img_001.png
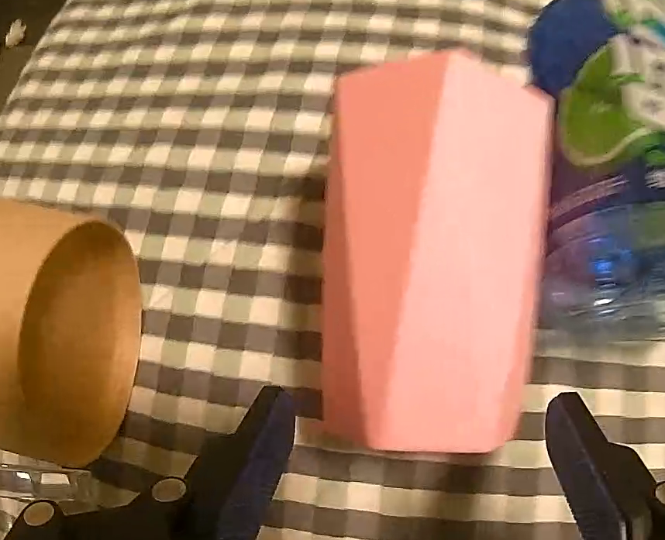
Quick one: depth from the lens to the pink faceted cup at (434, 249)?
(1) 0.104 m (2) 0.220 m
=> 1
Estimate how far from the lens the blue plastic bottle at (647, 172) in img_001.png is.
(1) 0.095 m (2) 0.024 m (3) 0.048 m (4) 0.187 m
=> 1
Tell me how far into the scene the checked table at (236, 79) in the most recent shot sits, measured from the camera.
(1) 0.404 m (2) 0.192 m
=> 2
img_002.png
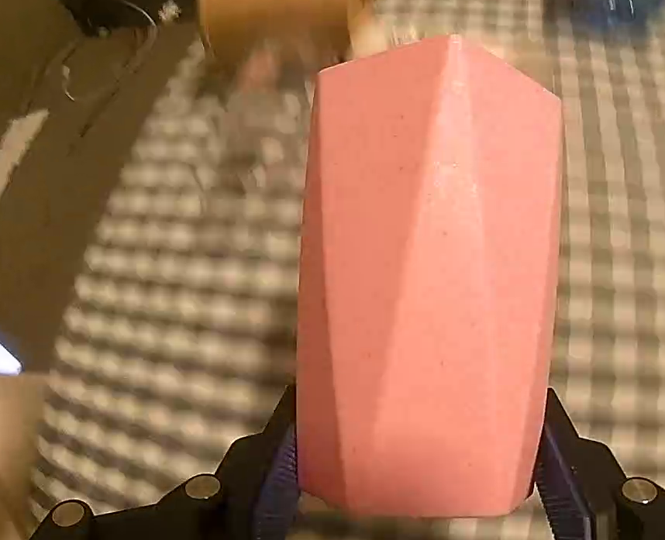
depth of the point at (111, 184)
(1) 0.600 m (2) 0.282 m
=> 1
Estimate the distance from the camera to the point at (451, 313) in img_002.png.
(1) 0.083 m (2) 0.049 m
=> 1
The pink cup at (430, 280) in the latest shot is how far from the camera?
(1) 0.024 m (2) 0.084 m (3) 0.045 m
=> 2
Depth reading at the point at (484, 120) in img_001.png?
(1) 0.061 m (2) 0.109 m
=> 2
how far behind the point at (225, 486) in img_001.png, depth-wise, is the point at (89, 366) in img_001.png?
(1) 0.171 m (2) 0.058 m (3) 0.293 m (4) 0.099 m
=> 2
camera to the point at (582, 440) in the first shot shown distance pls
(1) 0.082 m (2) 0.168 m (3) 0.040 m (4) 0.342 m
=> 1
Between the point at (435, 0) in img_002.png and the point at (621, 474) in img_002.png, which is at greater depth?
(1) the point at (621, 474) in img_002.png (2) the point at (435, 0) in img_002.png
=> 2
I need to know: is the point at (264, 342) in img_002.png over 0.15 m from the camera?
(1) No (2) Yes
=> 2
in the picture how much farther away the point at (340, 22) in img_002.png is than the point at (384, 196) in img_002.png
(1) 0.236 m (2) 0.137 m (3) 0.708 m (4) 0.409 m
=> 2
